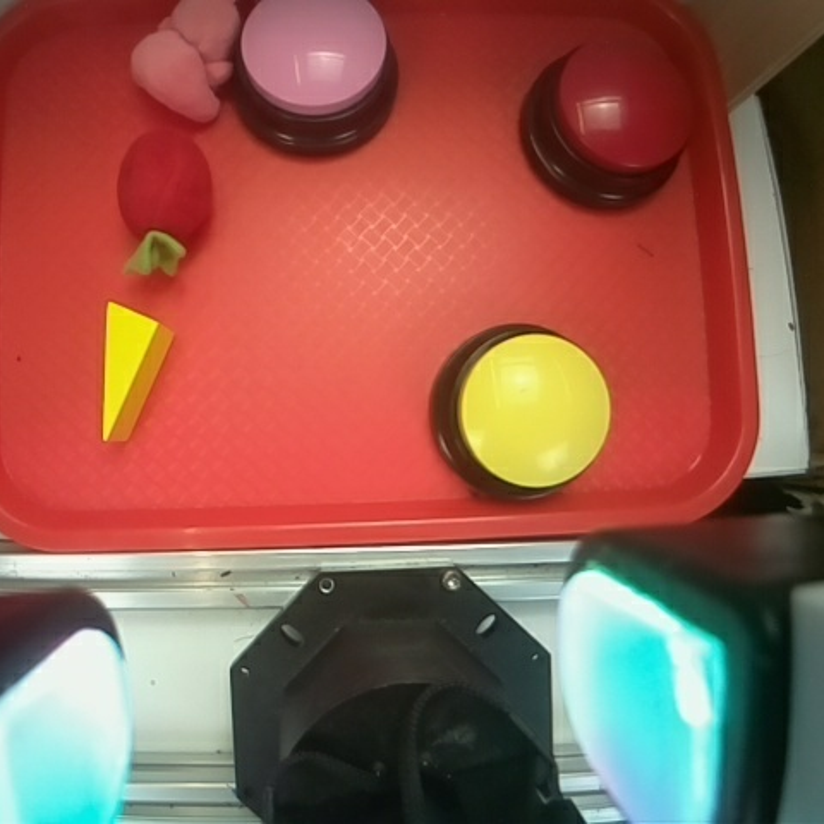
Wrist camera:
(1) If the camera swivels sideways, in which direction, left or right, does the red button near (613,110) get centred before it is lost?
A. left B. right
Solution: B
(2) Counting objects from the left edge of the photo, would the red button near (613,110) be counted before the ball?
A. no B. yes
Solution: A
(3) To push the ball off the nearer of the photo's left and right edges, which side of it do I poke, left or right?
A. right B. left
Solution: A
